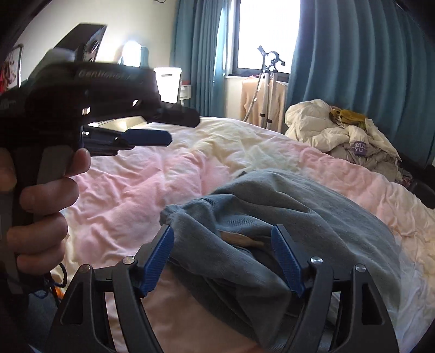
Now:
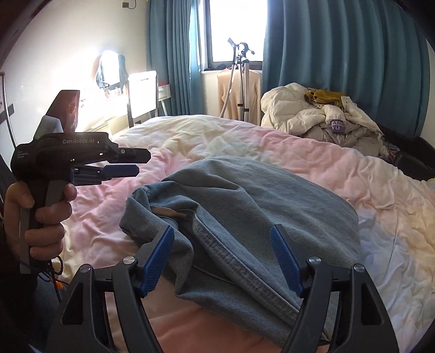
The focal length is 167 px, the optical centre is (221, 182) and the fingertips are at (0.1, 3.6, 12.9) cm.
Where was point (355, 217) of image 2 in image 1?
[396, 244]
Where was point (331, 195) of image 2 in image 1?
[378, 222]
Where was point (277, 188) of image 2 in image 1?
[339, 212]
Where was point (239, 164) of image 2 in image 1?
[298, 181]
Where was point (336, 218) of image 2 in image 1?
[387, 246]
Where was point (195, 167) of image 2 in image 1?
[258, 180]
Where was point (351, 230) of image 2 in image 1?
[396, 257]
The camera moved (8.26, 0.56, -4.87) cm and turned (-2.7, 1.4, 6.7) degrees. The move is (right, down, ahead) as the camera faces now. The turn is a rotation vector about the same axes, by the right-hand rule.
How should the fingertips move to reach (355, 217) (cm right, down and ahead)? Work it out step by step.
Same point in image 1: (396, 244)
Lens distortion: too large to triangulate
Estimated depth: about 20.4 cm
Right of the camera: about 22.0 cm
Down from the camera: about 5.8 cm
Offset = (right, down, depth) - fingertips = (22.0, 5.8, 20.4) - (0.1, 3.6, 12.9) = (21.9, 2.2, 7.5) cm
Is that point where the fingertips would close? no
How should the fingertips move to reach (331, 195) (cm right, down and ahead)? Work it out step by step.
Same point in image 1: (378, 222)
Lens distortion: too large to triangulate
Estimated depth: about 23.2 cm
Right of the camera: about 18.1 cm
Down from the camera: about 2.2 cm
Offset = (right, down, depth) - fingertips = (18.1, 2.2, 23.2) - (0.1, 3.6, 12.9) = (18.0, -1.4, 10.3) cm
Is that point where the fingertips would close? no
